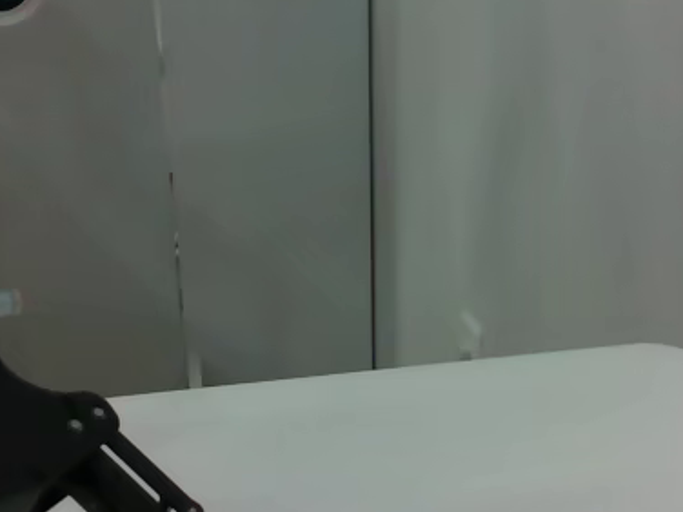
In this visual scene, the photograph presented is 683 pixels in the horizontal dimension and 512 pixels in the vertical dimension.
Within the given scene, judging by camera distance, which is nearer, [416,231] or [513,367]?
[513,367]

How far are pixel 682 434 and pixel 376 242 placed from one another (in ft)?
3.231

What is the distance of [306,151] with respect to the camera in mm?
1579

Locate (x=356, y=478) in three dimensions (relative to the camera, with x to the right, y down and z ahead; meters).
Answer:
(0.008, 0.123, 0.601)

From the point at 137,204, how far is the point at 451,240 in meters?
0.542

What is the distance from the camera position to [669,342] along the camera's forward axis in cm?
86.2

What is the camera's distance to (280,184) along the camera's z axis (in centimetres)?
159.9

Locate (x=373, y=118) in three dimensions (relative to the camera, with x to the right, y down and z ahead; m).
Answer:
(0.045, -0.194, 1.560)

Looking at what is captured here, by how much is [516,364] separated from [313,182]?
0.880m

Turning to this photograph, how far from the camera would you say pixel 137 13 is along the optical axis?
5.046ft

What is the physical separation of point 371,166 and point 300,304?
0.239 m

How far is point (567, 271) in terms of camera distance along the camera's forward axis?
3.366ft

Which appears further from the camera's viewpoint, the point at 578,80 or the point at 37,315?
the point at 37,315

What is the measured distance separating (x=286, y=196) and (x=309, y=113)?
5.04 inches

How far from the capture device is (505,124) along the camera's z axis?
113.0 centimetres

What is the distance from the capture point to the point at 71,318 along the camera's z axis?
1705mm

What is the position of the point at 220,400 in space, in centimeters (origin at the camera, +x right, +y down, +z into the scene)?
(-7.6, 9.1, 69.3)

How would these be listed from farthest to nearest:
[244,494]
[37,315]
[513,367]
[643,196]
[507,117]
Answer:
[37,315] > [507,117] > [643,196] > [513,367] > [244,494]

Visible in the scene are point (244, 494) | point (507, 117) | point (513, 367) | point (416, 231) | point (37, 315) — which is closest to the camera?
point (244, 494)

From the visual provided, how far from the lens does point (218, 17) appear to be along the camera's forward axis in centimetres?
153.2

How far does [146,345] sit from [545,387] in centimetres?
109.5

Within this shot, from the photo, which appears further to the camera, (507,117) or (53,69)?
(53,69)

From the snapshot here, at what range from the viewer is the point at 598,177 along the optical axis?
0.958 meters
